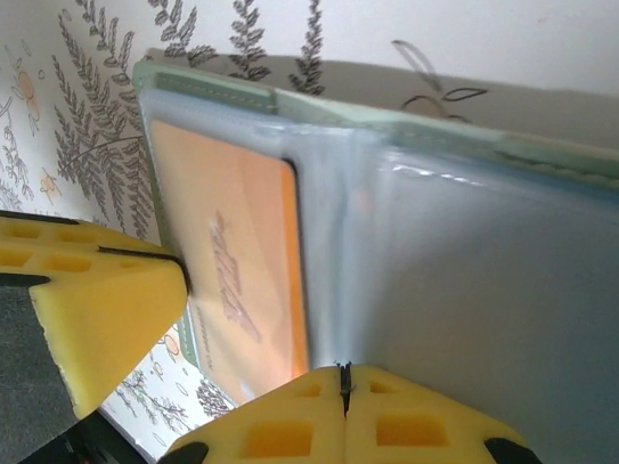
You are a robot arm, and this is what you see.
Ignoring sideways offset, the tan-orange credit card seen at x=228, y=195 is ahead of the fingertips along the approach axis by 2.4cm.
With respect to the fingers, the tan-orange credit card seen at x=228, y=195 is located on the left.
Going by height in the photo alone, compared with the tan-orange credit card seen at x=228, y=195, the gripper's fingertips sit lower.
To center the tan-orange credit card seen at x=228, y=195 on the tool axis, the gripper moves 2.6cm left and 3.4cm up.
